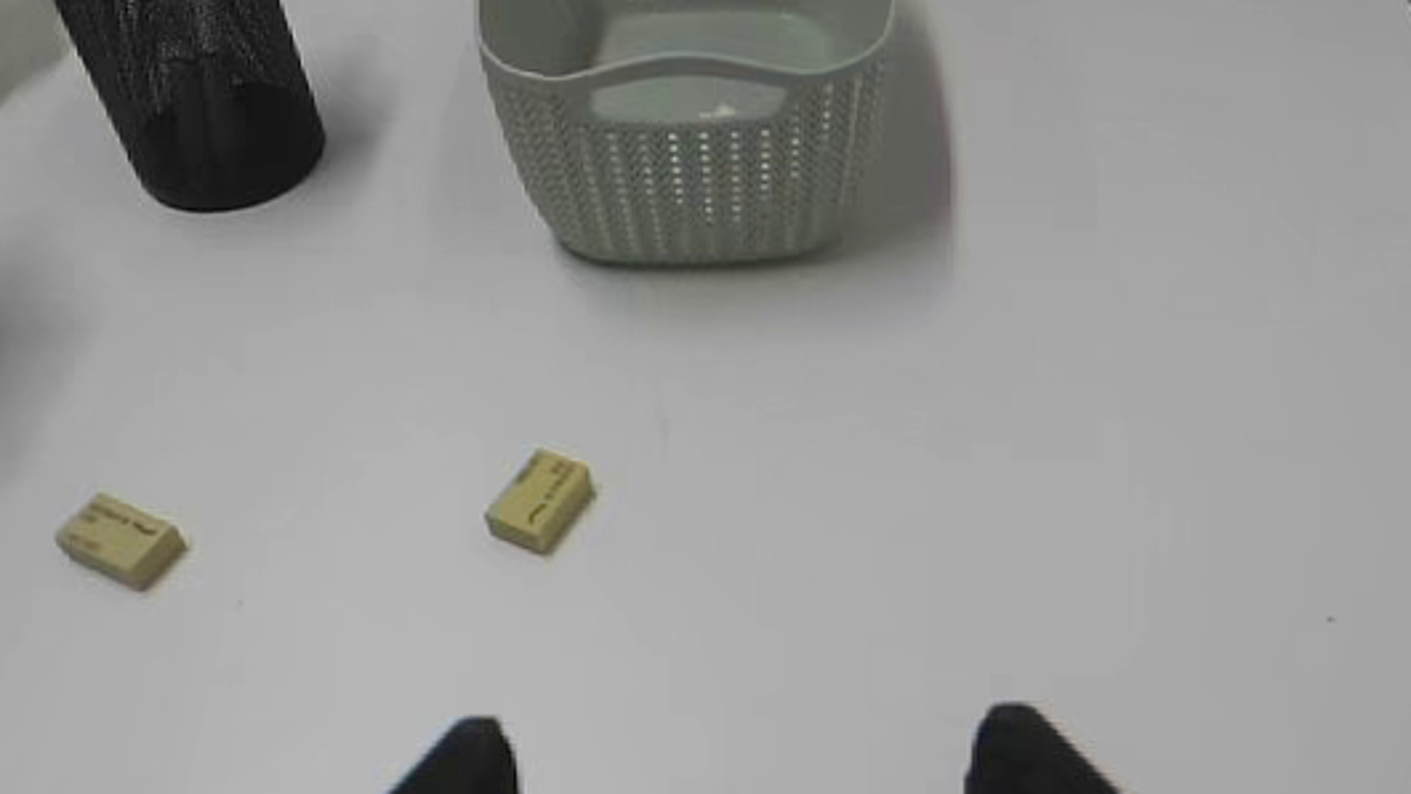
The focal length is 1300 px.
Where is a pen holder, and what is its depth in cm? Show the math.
Pixel: (185, 70)
Opposite edges: (100, 100), (280, 7)
Span in the image = √((280 - 100)² + (100 - 7)²) = 203 px
Physical span ≈ 7.5 cm
Depth = focal length × physical span / span in the image = 1300 × 7.5 / 203 = 48.0 cm
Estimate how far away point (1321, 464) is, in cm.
42.1
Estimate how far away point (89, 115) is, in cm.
56.1
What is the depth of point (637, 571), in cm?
40.4
